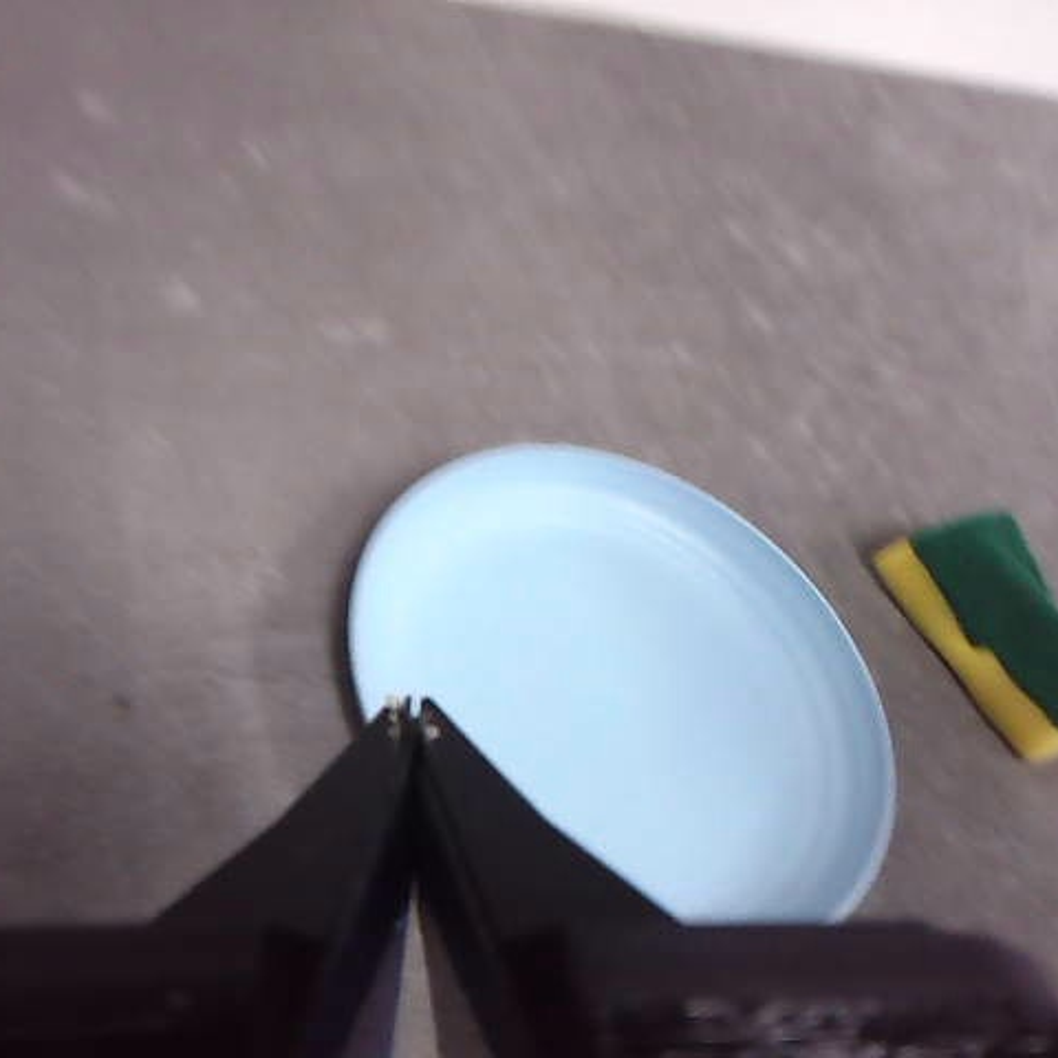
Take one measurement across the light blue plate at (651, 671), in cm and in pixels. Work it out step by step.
Actual size ≈ 20.7 cm
Edges: (390, 508), (886, 832)
Size in the image = sqrt((886 - 390)^2 + (832 - 508)^2) = 592 px
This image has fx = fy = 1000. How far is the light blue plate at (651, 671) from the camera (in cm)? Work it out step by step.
Distance from the camera = focal length * actual size / size in the image = 1000 * 20.7 / 592 = 35.0 cm
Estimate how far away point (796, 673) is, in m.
0.40
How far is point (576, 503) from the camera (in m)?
0.42
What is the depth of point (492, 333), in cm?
49.1
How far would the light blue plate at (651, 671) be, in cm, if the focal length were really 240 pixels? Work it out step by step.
Distance from the camera = focal length * actual size / size in the image = 240 * 20.7 / 592 = 8.4 cm
